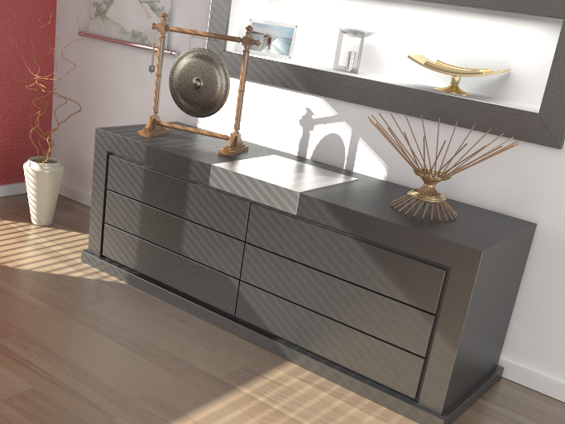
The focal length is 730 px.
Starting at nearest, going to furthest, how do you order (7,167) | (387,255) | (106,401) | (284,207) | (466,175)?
(106,401) → (387,255) → (284,207) → (466,175) → (7,167)

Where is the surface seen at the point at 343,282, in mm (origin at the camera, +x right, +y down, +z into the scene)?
(204, 237, 2464)

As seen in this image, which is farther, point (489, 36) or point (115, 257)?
point (115, 257)

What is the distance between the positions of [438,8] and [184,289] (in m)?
1.50

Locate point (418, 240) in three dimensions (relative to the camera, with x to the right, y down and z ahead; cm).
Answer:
(42, 9, 228)

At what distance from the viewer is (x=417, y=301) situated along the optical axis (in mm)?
2318

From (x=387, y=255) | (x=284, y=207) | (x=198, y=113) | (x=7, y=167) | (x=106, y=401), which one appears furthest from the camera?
(x=7, y=167)

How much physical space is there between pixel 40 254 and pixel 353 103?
60.1 inches

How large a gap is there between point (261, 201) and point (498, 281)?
2.74 feet

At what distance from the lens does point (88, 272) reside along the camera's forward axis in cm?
312

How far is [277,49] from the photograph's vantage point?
10.8 ft

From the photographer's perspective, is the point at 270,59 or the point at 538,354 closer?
the point at 538,354

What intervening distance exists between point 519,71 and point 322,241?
1038 millimetres

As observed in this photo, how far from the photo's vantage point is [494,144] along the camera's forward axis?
8.81 feet

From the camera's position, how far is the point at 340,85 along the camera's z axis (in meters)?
2.99

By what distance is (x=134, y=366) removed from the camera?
242 cm

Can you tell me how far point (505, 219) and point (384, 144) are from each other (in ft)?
1.95

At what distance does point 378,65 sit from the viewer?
10.4 feet

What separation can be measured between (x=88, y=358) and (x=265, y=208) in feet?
2.65

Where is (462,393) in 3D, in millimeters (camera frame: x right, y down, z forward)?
(600, 606, 2461)

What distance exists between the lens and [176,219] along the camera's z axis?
2.87 m

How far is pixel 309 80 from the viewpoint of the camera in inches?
121

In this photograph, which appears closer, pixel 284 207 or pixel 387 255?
pixel 387 255
